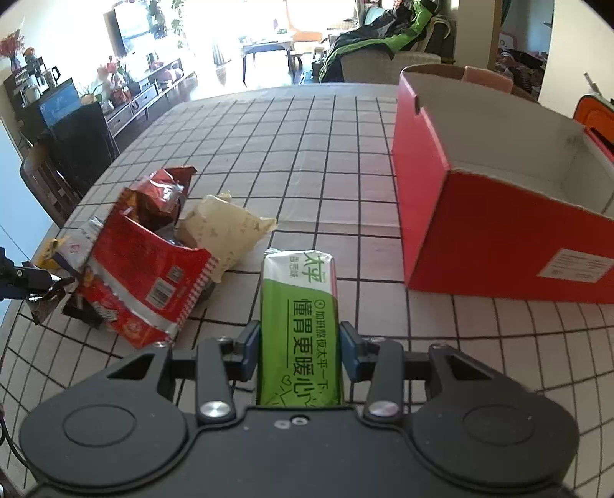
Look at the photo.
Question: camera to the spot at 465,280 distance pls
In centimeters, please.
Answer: The spot at 465,280 sits 18.6 cm from the camera.

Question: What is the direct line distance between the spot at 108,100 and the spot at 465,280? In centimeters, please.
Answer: In the real scene, the spot at 108,100 and the spot at 465,280 are separated by 315.7 cm, point to point.

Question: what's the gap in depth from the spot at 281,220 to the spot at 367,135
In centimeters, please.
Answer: Along the viewing axis, the spot at 367,135 lies beyond the spot at 281,220 by 9.1 cm.

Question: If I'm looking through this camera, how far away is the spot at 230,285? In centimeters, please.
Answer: In camera coordinates, the spot at 230,285 has a depth of 22.8 cm.

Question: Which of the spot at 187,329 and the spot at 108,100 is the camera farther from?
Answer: Seen from the camera, of the spot at 187,329 and the spot at 108,100 the further one is the spot at 108,100.

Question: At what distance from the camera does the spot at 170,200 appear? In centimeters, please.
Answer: From the viewpoint of this photo, the spot at 170,200 is 22.2 cm away.

